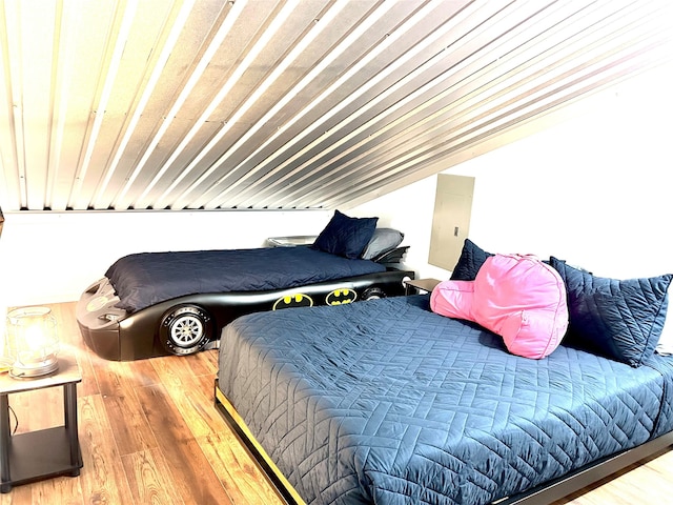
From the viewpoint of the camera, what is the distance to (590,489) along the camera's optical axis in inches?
93.6

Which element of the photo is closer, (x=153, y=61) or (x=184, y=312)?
(x=153, y=61)

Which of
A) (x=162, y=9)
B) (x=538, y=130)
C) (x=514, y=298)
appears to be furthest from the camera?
(x=538, y=130)

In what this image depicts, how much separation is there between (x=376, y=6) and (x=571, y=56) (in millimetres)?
1094

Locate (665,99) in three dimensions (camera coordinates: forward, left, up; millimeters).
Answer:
(2707, -1637, 762)

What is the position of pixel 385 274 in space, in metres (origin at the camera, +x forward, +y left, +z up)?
(4.33, -0.39, -0.17)

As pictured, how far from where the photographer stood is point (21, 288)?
14.3 ft

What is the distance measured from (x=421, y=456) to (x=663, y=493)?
4.47 ft

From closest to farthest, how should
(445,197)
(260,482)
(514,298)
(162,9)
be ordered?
1. (162,9)
2. (260,482)
3. (514,298)
4. (445,197)

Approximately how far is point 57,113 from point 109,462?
1.68 m

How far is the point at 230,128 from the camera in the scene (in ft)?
10.4

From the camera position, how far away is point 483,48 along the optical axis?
2.46 meters

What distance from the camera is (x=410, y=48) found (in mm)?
2396

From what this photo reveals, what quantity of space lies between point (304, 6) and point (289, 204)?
10.7ft

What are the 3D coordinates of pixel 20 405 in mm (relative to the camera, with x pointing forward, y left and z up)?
(2818, 1639, -793)

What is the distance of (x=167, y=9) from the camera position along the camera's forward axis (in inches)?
77.1

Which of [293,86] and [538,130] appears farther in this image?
[538,130]

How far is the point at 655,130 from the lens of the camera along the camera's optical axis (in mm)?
2760

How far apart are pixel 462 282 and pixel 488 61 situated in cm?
124

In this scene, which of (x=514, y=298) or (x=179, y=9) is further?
(x=514, y=298)

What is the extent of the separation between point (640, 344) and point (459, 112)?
1.58 m

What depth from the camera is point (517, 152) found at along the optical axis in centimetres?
349

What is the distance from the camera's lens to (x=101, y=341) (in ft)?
11.1
